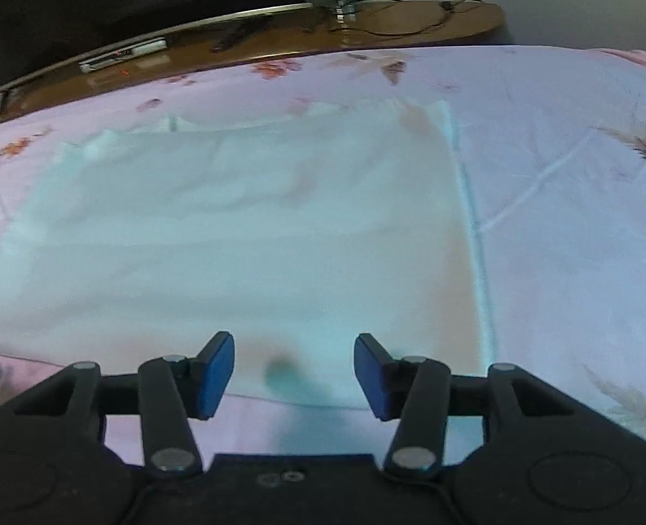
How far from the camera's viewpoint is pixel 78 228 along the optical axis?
29.9cm

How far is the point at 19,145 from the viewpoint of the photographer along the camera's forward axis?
461 mm

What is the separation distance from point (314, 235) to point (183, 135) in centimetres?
21.0

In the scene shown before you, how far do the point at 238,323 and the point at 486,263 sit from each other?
0.151m

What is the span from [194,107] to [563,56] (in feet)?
1.650

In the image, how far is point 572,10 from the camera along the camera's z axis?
923 millimetres

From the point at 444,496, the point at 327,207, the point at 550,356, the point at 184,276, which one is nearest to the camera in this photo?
the point at 444,496

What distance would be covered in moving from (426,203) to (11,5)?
4.172 feet

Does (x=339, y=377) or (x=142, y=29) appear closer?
(x=339, y=377)

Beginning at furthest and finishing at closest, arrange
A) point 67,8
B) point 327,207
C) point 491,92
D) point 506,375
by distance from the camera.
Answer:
point 67,8 → point 491,92 → point 327,207 → point 506,375

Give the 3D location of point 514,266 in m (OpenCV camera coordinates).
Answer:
(0.117, 0.003, 0.231)

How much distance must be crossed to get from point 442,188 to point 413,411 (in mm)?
237

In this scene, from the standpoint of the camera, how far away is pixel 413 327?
0.689 ft

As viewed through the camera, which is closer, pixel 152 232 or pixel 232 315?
pixel 232 315

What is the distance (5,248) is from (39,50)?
3.240 ft

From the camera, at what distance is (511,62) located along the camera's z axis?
1.444 ft

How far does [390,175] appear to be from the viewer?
300mm

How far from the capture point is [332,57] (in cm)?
48.7

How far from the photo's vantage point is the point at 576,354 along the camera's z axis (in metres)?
0.186

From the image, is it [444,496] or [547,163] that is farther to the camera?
[547,163]

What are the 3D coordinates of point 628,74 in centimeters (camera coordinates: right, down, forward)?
(43.2, -25.3, 40.5)

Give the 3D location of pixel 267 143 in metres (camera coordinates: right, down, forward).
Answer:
(-0.049, -0.106, 0.352)

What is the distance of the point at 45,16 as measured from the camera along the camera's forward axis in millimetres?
788
